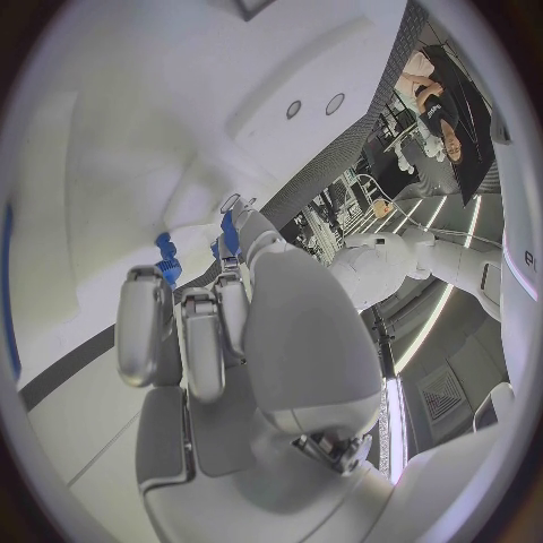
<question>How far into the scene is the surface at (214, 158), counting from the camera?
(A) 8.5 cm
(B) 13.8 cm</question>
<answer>A</answer>
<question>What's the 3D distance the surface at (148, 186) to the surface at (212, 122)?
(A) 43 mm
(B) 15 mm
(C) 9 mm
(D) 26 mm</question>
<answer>A</answer>
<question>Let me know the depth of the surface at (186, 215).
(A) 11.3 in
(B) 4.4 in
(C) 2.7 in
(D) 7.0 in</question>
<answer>B</answer>
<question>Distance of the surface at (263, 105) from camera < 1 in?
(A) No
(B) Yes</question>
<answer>A</answer>
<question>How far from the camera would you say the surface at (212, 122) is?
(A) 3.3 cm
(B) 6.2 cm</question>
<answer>B</answer>
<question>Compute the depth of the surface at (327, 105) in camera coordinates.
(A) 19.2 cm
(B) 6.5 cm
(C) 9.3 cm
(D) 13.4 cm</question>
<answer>C</answer>
